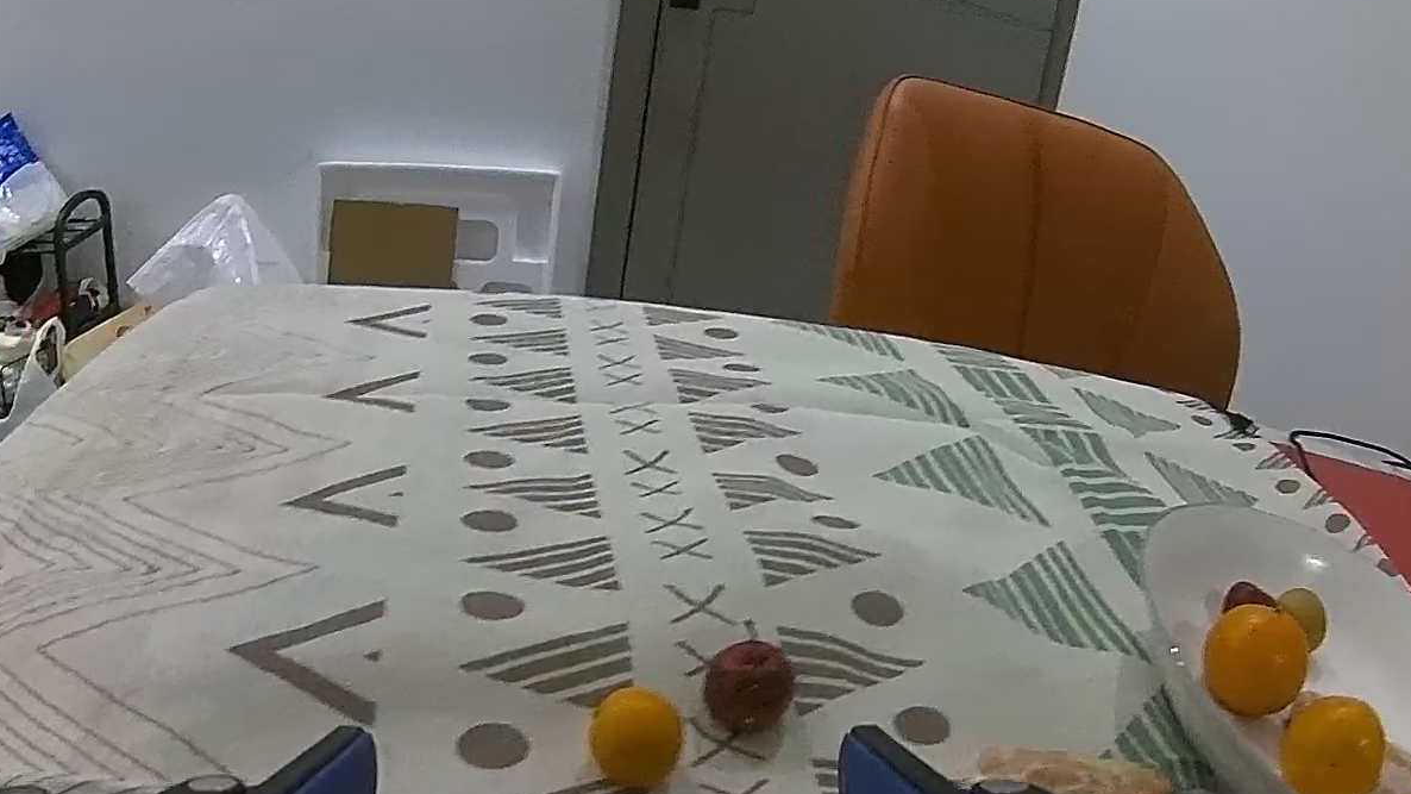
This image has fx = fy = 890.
More than 0.015 meters wide: is that true of the dark red fruit? (Y/N) Answer: Y
Compute the depth of the orange chair in camera coordinates. Give it in m. Answer: The orange chair sits about 0.762 meters away.
Pick the nearer of the dark red fruit and the rack. Answer: The dark red fruit is closest.
What's the spatial distance between the dark red fruit seen at (748, 685) and the rack seen at (99, 255) in m? Answer: Looks like 1.843 meters.
